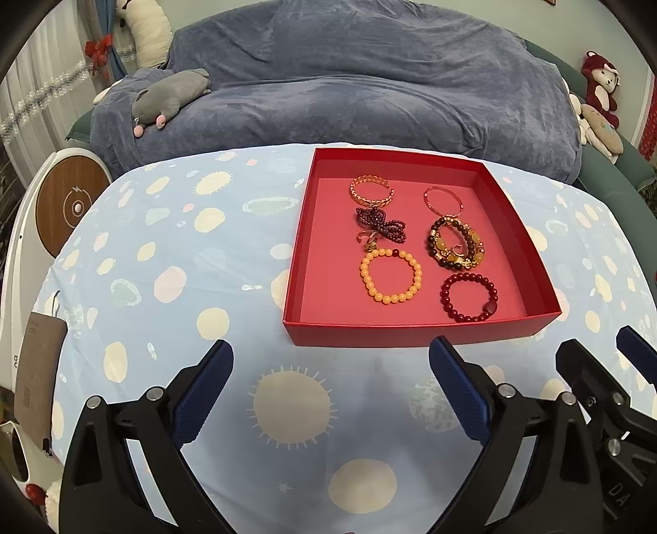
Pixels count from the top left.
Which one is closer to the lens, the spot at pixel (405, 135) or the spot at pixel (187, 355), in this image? The spot at pixel (187, 355) is nearer.
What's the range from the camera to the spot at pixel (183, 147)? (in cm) Maybe 75.9 cm.
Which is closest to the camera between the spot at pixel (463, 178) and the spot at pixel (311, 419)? I'd say the spot at pixel (311, 419).
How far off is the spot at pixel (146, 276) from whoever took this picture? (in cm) It's 25.2 cm away.
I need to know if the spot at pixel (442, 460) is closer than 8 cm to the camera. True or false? false
